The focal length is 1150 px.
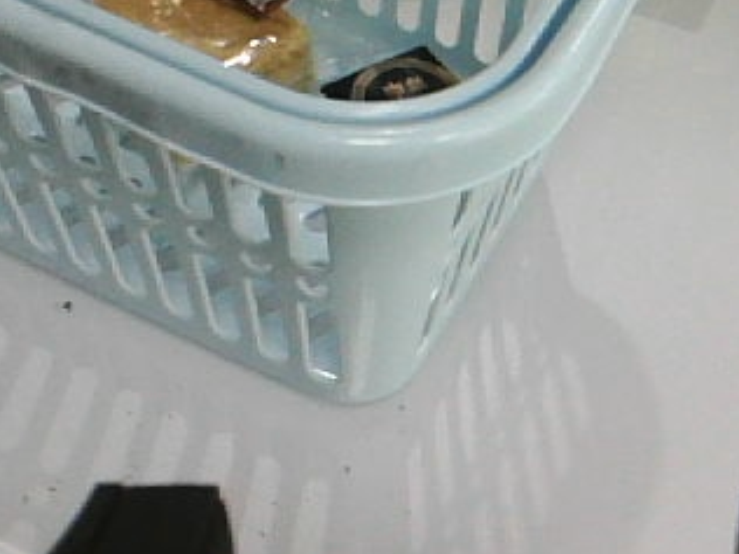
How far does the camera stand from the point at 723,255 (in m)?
0.47

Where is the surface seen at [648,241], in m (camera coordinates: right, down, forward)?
(0.118, -0.015, 0.477)

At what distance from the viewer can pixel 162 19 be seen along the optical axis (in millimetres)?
464

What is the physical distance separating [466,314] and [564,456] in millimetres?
70

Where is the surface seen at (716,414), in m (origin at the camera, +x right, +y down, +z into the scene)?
(0.132, 0.053, 0.430)

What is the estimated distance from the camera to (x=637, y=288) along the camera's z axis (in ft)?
1.52

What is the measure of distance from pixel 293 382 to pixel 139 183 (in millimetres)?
105

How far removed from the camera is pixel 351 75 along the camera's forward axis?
1.574 feet

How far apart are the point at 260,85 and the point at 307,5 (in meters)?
0.27

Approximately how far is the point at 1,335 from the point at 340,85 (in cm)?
16.3

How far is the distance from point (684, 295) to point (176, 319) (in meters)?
0.20

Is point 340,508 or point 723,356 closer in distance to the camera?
point 340,508

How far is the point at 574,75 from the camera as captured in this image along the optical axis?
27.9 cm

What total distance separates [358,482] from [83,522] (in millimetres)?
311

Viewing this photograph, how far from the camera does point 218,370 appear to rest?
1.431ft

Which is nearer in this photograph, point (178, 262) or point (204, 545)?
point (204, 545)

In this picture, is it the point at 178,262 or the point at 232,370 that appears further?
the point at 232,370

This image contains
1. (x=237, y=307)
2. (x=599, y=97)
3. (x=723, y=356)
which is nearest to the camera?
(x=237, y=307)

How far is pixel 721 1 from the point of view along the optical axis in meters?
0.56

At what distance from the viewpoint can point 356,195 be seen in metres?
0.27

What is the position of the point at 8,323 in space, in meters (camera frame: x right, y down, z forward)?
(-0.134, 0.017, 0.446)

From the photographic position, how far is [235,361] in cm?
43.7

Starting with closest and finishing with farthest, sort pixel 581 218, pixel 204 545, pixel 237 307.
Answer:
1. pixel 204 545
2. pixel 237 307
3. pixel 581 218
